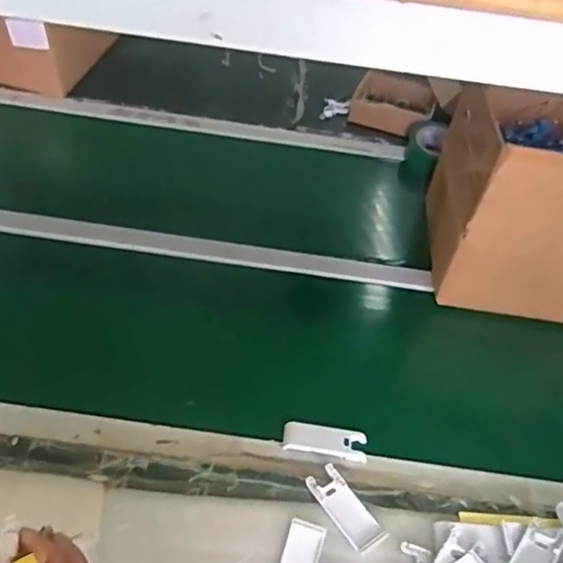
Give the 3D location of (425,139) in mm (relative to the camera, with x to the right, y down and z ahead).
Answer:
(273, -266, 1151)

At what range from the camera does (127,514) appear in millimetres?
640

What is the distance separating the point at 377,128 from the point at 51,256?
69.3 cm

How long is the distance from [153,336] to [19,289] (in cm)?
20.5

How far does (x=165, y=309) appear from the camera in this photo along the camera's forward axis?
895 mm

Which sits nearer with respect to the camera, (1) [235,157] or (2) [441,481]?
(2) [441,481]

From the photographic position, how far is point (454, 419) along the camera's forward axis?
0.844 metres

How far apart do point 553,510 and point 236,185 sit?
0.747 m

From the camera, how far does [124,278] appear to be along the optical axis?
0.902 meters

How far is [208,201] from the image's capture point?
3.598 feet

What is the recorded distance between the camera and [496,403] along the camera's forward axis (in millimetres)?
858

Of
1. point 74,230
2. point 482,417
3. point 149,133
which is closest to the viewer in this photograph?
point 482,417

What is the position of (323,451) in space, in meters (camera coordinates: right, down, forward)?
(0.052, 0.212, 0.717)

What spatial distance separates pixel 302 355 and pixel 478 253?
11.55 inches

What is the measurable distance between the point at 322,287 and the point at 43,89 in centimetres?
70.4

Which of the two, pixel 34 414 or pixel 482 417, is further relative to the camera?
pixel 482 417

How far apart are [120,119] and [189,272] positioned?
42.1 cm

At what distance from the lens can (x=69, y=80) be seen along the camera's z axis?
119.0 cm

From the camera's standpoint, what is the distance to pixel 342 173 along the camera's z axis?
3.822 ft

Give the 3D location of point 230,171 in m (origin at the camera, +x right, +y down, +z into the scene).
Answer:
(-0.098, -0.204, 1.126)

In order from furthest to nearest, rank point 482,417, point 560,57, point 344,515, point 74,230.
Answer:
point 74,230 > point 482,417 > point 344,515 > point 560,57

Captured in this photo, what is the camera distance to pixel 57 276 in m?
0.880

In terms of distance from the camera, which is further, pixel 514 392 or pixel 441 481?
pixel 514 392
